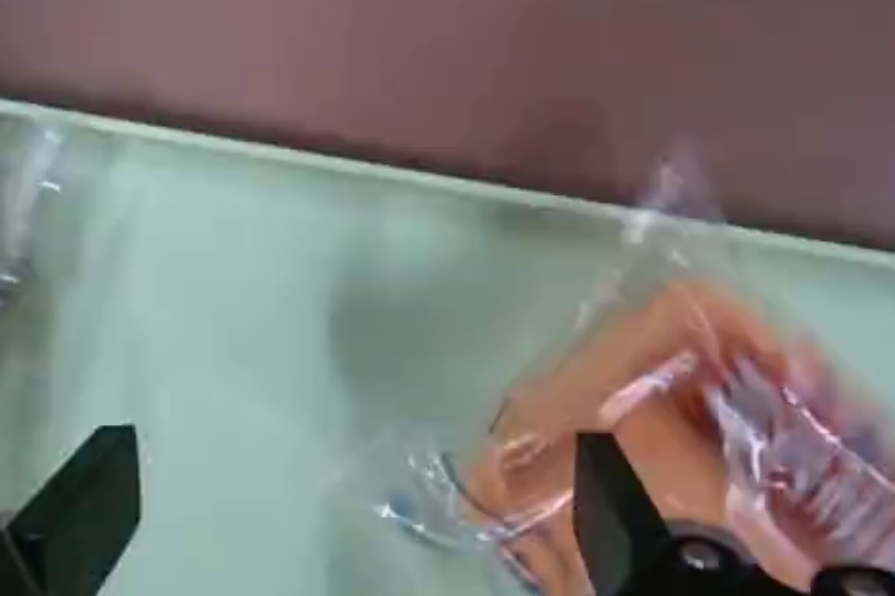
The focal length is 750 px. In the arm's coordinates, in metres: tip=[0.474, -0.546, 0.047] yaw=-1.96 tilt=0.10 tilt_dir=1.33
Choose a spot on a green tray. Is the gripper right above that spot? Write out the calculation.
Green tray: pixel (263, 303)
Where the gripper would land: (387, 363)
Gap right in the image ≈ -0.034 m
Gap up in the image ≈ 0.015 m
Image right, in the arm's axes = (cos(yaw), sin(yaw)) = (cos(-1.96), sin(-1.96)) = (-0.379, -0.925)
Image up, in the arm's axes = (-sin(yaw), cos(yaw)) = (0.925, -0.379)
Move = gap right * image right + gap up * image up = -0.034 * (-0.379, -0.925) + 0.015 * (0.925, -0.379) = (0.027, 0.026) m
New position = tip + move = (0.474, -0.546) + (0.027, 0.026) = (0.501, -0.520) m
Length of the move = sqrt(0.027^2 + 0.026^2) = 0.037 m
Lined up (within 0.02 m)? 0.037 >= 0.02, so no
